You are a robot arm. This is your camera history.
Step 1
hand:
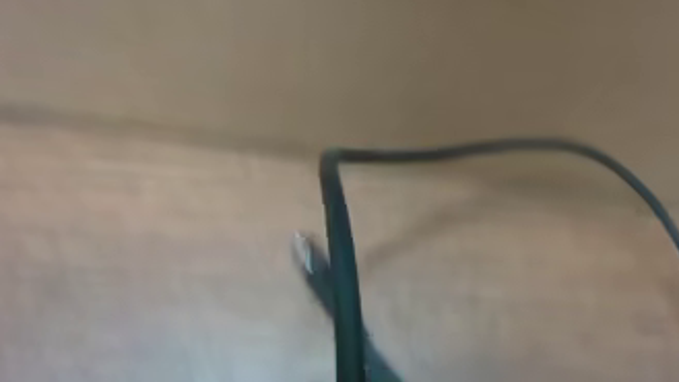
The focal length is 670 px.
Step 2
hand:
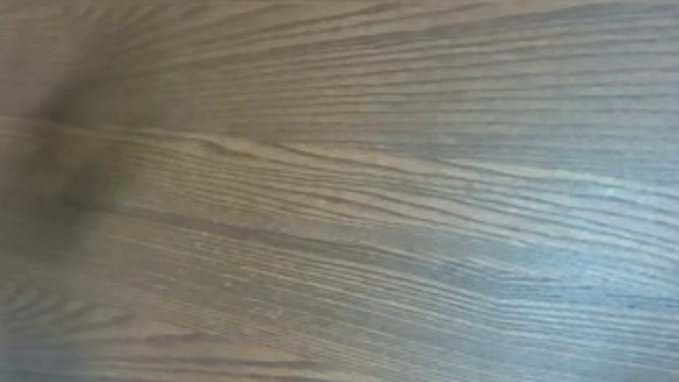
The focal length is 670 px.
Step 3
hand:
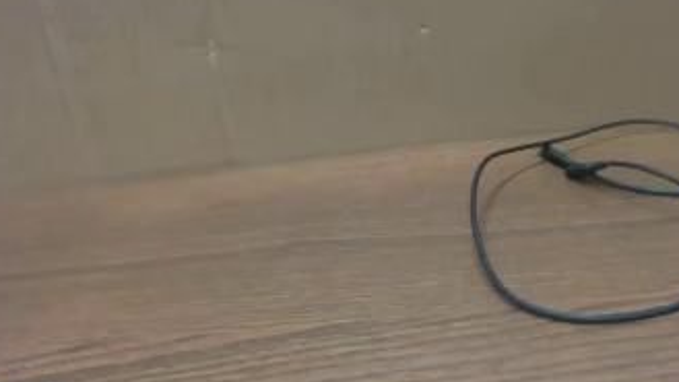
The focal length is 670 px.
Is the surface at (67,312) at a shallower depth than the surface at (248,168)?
yes
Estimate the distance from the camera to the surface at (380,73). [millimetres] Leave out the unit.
605
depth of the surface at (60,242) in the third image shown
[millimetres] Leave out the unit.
574
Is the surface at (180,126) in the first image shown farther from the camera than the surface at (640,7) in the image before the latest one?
no
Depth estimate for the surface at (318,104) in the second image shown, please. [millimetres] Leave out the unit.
541
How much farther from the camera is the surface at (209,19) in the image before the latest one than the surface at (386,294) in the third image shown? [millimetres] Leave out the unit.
175
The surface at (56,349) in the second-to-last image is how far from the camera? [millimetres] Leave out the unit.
622
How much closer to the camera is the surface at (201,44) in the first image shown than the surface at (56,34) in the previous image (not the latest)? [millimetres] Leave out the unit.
436
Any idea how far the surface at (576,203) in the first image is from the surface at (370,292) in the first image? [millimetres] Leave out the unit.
108
